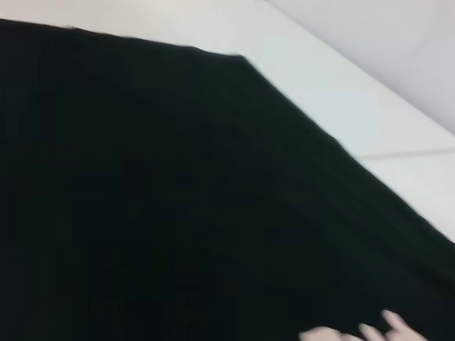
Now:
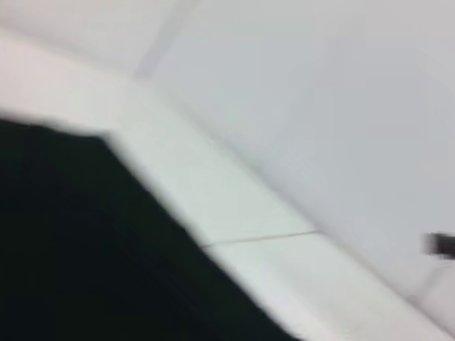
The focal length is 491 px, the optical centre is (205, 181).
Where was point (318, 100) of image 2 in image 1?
[439, 3]
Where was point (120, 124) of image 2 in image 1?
[230, 49]
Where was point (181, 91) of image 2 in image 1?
[285, 11]
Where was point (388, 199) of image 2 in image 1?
out of view
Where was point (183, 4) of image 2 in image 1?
out of view
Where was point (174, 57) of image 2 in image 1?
out of view
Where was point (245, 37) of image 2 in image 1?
out of view
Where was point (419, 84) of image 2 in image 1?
out of view
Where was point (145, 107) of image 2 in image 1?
[252, 31]
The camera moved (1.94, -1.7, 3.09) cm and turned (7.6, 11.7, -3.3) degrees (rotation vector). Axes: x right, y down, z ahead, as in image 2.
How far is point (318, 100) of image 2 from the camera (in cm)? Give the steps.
Same point in image 1: (439, 3)
Lens distortion: small
With the camera's turn undone = (439, 3) rotated by (-7.6, -11.7, 3.3) degrees = (326, 93)
Shift in x = 326 - 318 = 8 px, too small to triangulate
Estimated depth: about 96.9 cm
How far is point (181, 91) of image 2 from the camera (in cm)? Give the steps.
Same point in image 1: (285, 11)
Lens distortion: small
With the camera's turn undone = (285, 11) rotated by (-7.6, -11.7, 3.3) degrees = (190, 85)
Shift in x = 190 - 181 = 9 px, too small to triangulate
Estimated depth: about 114.7 cm
